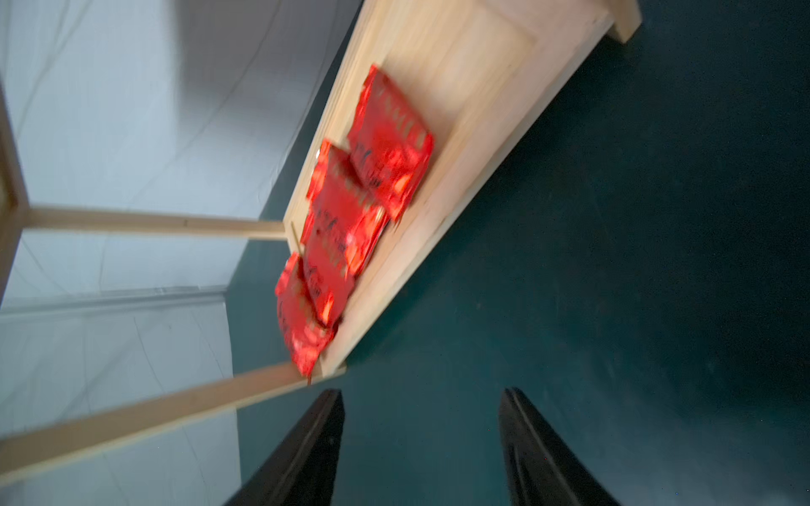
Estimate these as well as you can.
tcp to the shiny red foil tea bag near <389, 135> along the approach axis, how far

About 107 mm.

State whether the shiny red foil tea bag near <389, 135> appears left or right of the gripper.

Left.

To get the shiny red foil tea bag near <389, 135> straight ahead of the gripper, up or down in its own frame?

Up.

